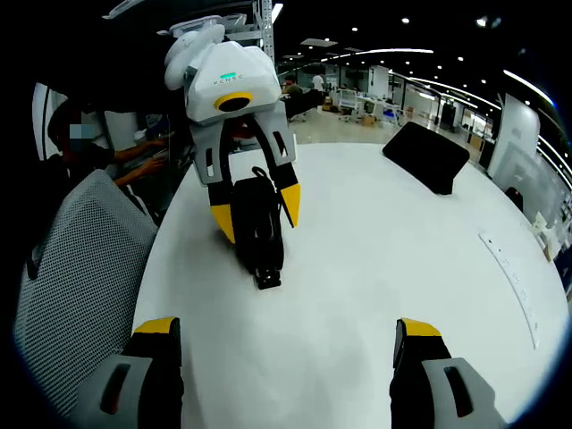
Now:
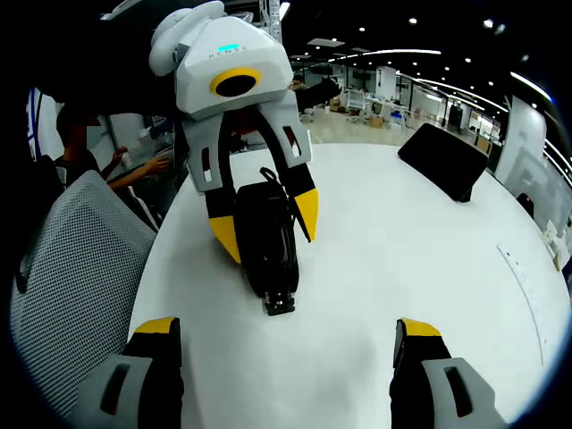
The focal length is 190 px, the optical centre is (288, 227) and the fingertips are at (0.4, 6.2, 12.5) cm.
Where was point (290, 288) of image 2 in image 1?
[276, 266]
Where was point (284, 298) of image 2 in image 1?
[272, 273]
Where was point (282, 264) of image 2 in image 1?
[270, 241]
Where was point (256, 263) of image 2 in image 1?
[248, 240]
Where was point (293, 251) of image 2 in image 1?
[279, 232]
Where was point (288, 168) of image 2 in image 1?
[276, 166]
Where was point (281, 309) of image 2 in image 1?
[269, 283]
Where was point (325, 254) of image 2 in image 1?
[309, 242]
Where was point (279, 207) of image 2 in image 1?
[268, 197]
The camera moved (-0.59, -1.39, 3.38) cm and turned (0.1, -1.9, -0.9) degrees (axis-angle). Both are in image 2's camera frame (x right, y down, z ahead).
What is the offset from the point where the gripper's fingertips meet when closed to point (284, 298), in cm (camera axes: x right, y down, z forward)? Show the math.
Match in image 1: (272, 273)
Lens distortion: too large to triangulate
Depth by eye ≈ 15.4 cm
Right of the camera ≈ -0.3 cm
Down from the camera ≈ 6.0 cm
From the fingertips = (right, down, depth) - fingertips = (-0.3, 6.0, 15.4) - (0.4, 6.2, 12.5) = (-0.7, -0.2, 2.9) cm
Would the fingertips close on that exact spot? no
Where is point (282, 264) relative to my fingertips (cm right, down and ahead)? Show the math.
Match in image 1: (270, 241)
Lens distortion: small
Without the rotation = (270, 241) rotated by (-0.1, 1.9, 0.9) degrees = (276, 241)
Shift in y = 241 - 264 = -23 px
Pixels from centre = 241 - 227 = 14 px
Depth = (focal length × move down - pixels from centre × move ahead) / shift = (190 × (-1.39) - 14 × 3.38) / (-23) = (-264.1 - 47.32) / (-23) = -311.42 / (-23) = 13.5 cm
Right of the camera = (x - centre x) × depth / focal length = (282 - 288) × 13.5 / 190 = -0.4 cm
Down from the camera = (y - centre y) × depth / focal length = (264 - 227) × 13.5 / 190 = 2.6 cm
From the fingertips = (right, down, depth) - fingertips = (-0.4, 2.6, 13.5) - (0.4, 6.2, 12.5) = (-0.8, -3.6, 1.0) cm
Would the fingertips close on that exact spot? no
